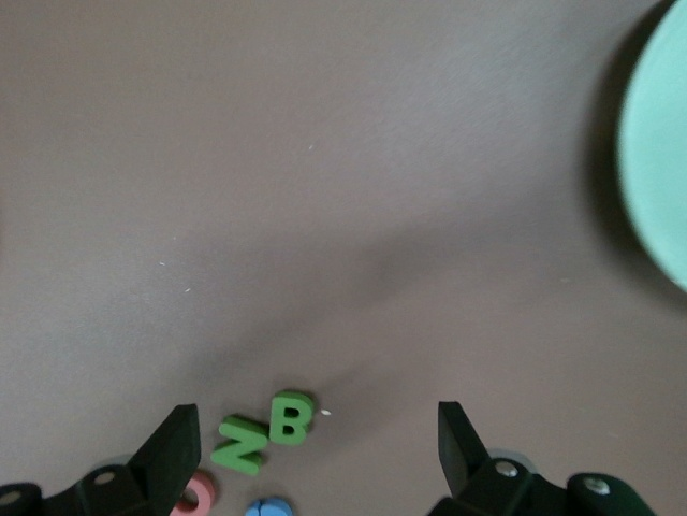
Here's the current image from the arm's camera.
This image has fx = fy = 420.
how far is the small green letter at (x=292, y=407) from the camera along each axis (x right, y down, z forward)? give three numbers in millimeters. [-32, 88, 246]
